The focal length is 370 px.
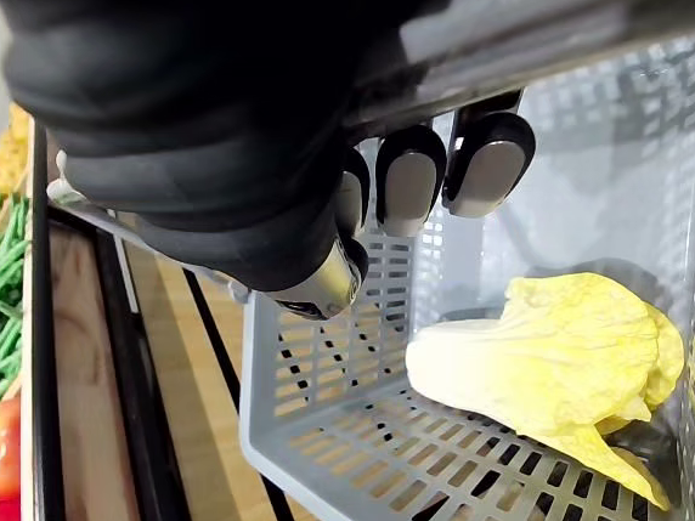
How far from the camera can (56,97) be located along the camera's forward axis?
4.5 cm

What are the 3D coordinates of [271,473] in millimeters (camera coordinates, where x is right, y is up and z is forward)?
(-52, -147, 248)

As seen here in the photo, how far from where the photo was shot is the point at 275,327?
0.280 meters

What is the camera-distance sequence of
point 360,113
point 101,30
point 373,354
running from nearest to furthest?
point 101,30
point 360,113
point 373,354

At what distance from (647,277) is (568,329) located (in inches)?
2.52

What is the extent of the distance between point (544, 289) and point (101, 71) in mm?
296

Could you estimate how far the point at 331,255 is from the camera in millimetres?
91

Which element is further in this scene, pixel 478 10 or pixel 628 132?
pixel 628 132

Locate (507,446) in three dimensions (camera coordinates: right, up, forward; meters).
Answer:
(0.115, -0.133, 0.262)

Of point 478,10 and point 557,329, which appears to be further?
point 557,329

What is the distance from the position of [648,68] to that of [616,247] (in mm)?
122

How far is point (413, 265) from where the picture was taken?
0.382 m

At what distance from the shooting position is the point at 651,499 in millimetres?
203

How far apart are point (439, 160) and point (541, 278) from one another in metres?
0.229

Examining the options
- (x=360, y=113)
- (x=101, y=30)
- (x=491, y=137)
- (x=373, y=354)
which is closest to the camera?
(x=101, y=30)

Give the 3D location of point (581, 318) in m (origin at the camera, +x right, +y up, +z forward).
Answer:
(0.160, -0.040, 0.254)

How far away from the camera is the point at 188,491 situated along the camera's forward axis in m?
0.331

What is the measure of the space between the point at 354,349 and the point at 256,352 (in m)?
0.101

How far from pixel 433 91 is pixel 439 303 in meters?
0.320

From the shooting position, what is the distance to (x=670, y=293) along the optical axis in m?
0.245

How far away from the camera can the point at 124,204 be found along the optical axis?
60 millimetres

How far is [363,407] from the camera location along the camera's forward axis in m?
0.322
